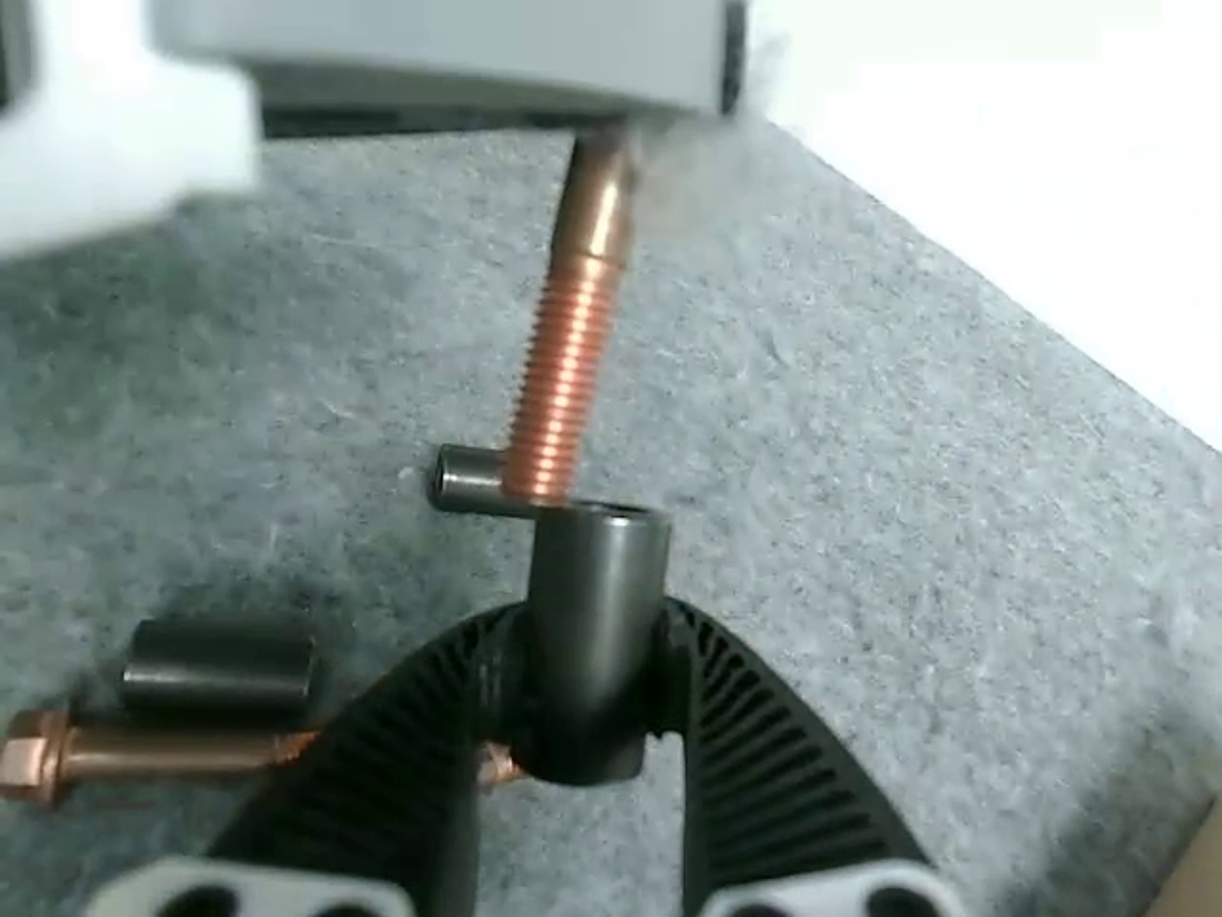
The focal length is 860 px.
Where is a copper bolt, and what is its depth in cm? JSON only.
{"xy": [592, 230], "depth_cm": 10.5}
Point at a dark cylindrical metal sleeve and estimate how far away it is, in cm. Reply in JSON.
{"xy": [188, 667], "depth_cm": 16.2}
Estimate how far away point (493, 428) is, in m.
0.242
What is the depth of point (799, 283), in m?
0.352
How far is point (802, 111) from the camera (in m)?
0.428
